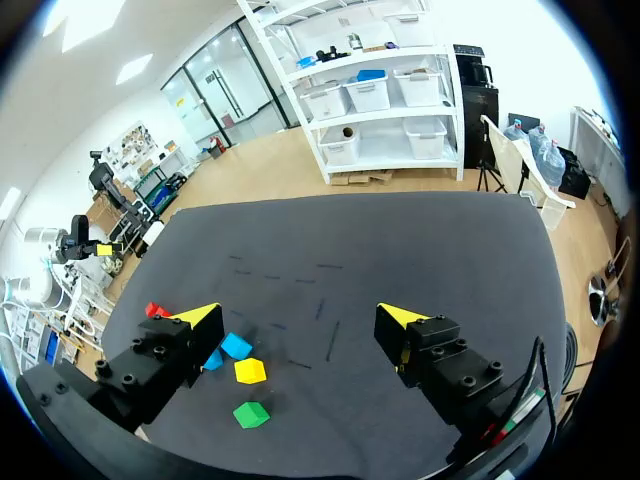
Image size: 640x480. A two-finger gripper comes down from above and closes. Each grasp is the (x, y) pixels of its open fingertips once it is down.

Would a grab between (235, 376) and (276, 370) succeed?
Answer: Yes

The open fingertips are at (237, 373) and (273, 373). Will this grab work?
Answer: Yes

